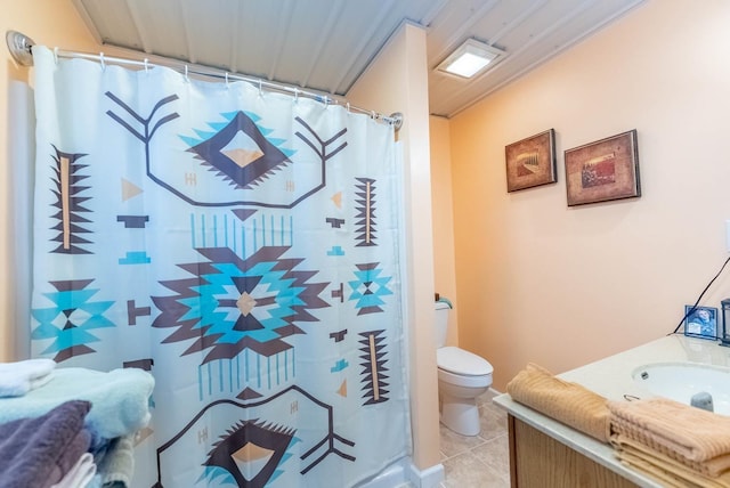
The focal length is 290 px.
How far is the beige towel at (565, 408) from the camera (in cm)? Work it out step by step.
Edge pixels: (507, 384), (610, 432)
Actual size ≈ 27.8 cm
Size in pixels = sqrt((610 - 507)^2 + (432 - 384)^2) = 114 px
Depth = focal length * actual size / size in pixels = 290 * 27.8 / 114 = 70.7 cm
